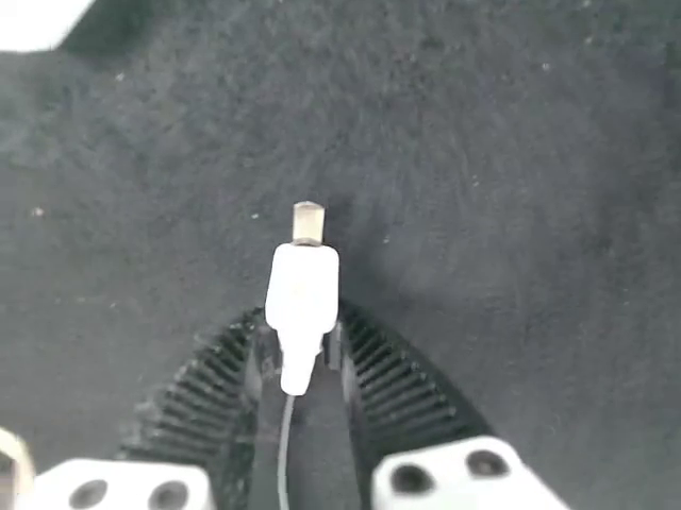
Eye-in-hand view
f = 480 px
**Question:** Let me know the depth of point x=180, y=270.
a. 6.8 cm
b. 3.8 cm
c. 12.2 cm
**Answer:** c.

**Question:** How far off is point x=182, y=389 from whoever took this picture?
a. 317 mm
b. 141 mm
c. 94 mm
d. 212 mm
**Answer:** c.

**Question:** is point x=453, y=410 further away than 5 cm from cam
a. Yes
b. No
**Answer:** a.

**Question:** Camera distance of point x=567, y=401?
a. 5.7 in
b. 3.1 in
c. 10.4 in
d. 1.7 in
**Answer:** a.

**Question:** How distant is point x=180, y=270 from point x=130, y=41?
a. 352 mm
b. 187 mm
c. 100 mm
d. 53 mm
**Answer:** d.

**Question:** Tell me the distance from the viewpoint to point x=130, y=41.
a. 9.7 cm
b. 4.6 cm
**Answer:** a.

